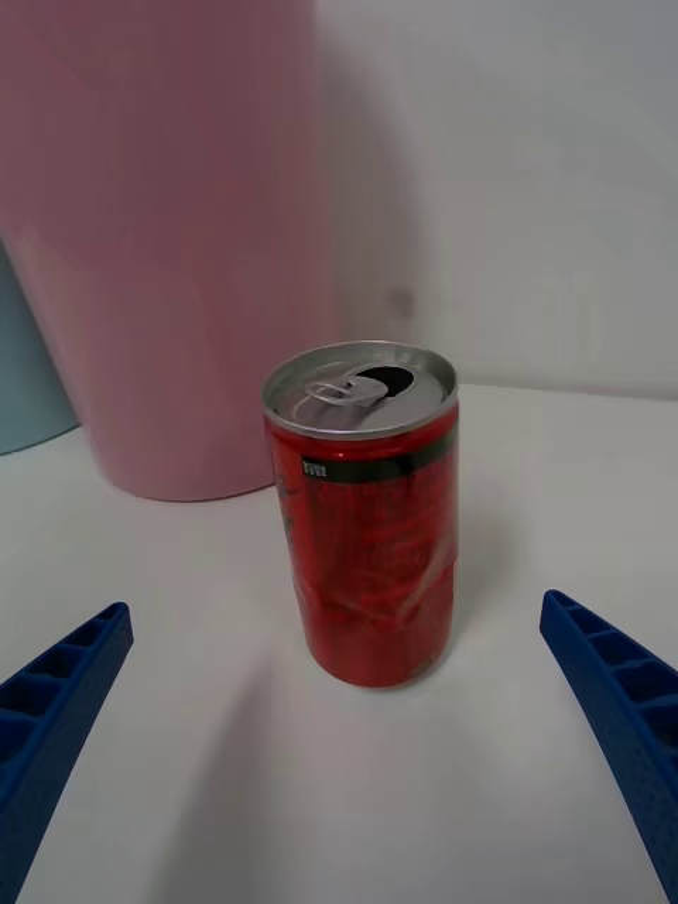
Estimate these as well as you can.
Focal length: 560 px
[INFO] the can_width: 52 mm
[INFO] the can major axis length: 111 mm
